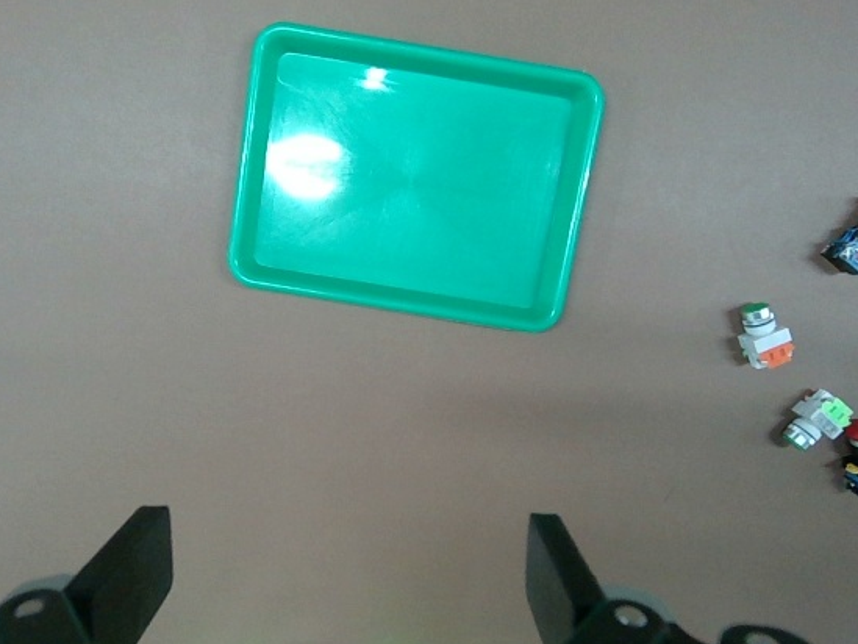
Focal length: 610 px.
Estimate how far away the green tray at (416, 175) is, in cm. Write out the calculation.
True size ~ 33.5 cm
Opposite edges: (242, 150), (581, 206)
Size in pixels = sqrt((581 - 242)**2 + (206 - 150)**2) = 344 px
Depth = focal length * true size / size in pixels = 610 * 33.5 / 344 = 59.4 cm
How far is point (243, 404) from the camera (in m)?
0.65
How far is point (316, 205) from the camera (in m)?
0.61
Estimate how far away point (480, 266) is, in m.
0.62
